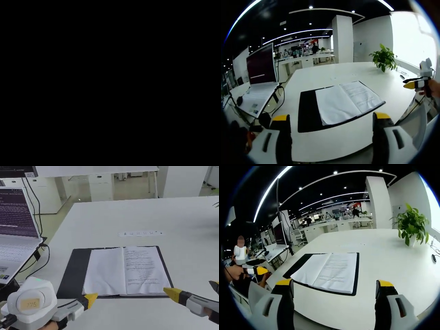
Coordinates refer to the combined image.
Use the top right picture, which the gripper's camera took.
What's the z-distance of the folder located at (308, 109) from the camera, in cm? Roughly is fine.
35
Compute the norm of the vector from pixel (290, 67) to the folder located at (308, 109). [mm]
3291
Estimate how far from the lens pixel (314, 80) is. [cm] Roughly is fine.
66
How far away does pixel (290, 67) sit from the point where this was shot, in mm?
2961
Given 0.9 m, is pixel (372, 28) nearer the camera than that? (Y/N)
N.
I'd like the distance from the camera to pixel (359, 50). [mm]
3155
